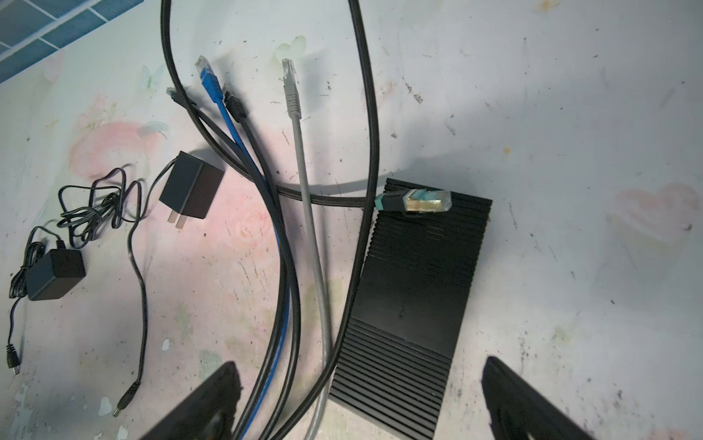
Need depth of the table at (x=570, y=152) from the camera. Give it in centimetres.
16.1 cm
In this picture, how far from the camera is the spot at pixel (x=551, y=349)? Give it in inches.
5.9 in
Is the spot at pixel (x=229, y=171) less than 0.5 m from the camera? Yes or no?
Yes
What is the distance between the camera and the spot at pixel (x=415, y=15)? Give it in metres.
0.206 m
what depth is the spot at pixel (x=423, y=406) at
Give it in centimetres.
14.3 cm
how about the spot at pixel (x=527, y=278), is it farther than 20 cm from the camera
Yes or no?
No
